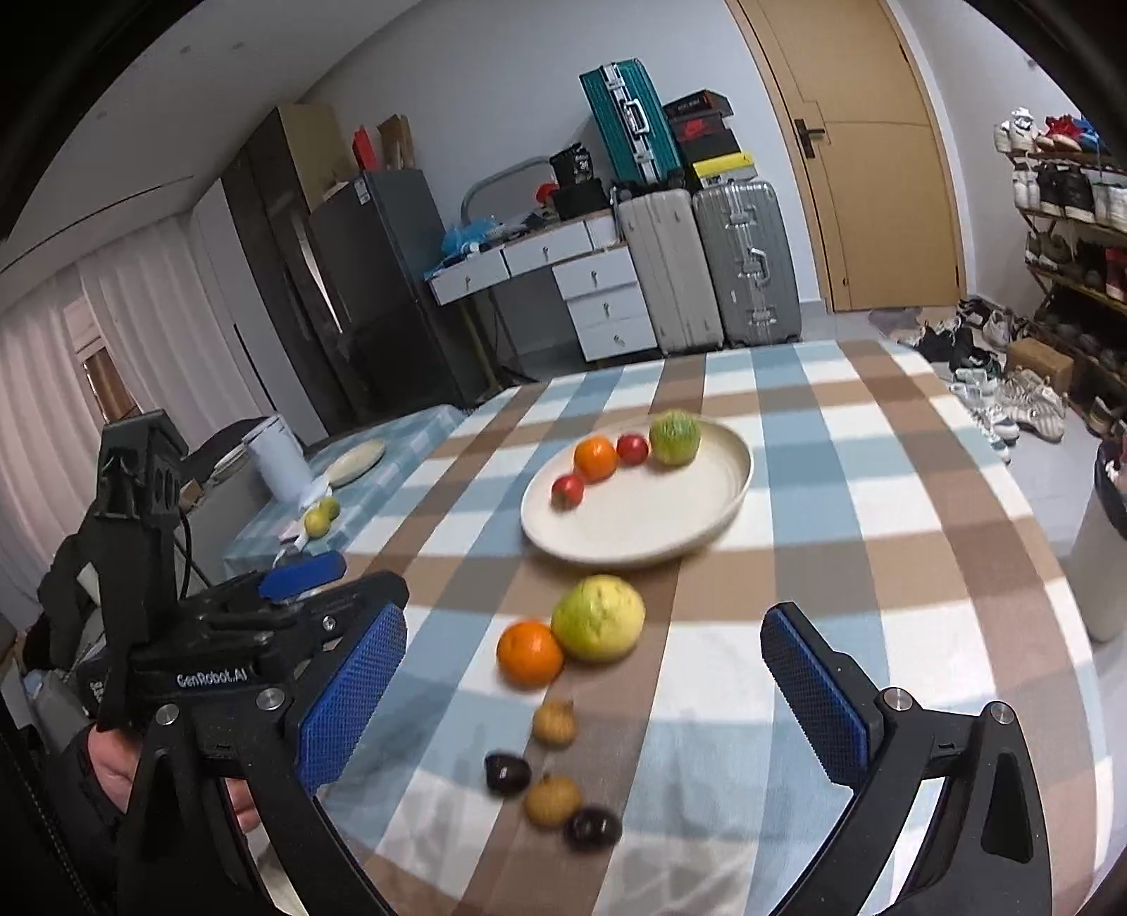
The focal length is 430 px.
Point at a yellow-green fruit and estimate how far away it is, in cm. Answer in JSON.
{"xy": [596, 621], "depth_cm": 22.5}
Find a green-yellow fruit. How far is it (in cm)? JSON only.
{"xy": [675, 434], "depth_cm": 36.3}
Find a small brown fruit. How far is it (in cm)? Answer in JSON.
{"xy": [553, 800], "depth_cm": 15.9}
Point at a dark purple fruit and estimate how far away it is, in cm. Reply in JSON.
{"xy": [506, 771], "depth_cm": 18.1}
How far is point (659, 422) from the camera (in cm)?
37.5
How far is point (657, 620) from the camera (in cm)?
26.0
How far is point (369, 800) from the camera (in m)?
0.194
